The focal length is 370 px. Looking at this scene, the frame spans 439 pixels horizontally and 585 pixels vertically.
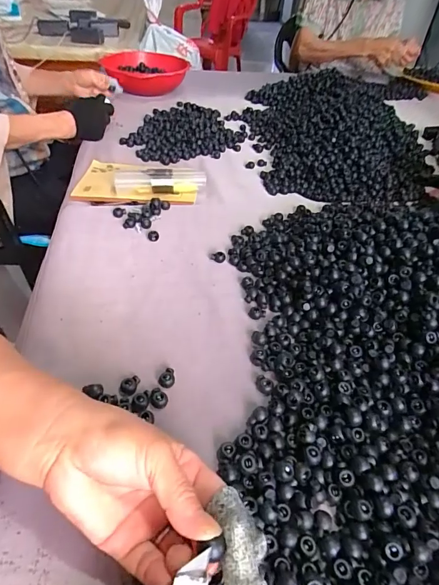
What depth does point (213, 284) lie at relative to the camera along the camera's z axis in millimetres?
491

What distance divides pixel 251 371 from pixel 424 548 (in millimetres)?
197

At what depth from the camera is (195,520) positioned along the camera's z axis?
0.20 metres

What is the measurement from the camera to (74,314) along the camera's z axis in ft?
1.41

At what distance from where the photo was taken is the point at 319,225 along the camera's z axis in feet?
1.63

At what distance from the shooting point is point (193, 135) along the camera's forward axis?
0.83 meters

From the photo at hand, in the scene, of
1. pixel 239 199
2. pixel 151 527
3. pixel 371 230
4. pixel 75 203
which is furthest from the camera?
pixel 239 199

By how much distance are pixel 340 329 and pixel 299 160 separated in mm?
459

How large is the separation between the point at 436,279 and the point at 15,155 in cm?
81.9

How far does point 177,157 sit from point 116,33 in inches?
61.22

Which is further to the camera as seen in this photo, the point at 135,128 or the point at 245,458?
the point at 135,128

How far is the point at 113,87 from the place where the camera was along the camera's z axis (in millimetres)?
889

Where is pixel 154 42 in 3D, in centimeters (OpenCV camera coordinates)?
(-34.6, -132.4, 195.6)

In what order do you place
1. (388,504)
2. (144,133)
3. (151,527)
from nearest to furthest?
(151,527)
(388,504)
(144,133)

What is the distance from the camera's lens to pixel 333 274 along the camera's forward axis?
1.427 feet

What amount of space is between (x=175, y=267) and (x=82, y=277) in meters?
0.12

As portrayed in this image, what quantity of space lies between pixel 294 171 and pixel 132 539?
0.67m

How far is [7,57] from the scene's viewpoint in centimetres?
85.5

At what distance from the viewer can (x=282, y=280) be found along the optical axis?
1.547 ft

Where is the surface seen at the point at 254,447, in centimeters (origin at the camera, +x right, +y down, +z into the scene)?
(3.0, 13.5, 32.4)

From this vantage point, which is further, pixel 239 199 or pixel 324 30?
pixel 324 30

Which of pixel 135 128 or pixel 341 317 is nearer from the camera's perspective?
pixel 341 317

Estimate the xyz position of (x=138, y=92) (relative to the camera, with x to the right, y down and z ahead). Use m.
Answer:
(-0.231, -0.570, 1.055)
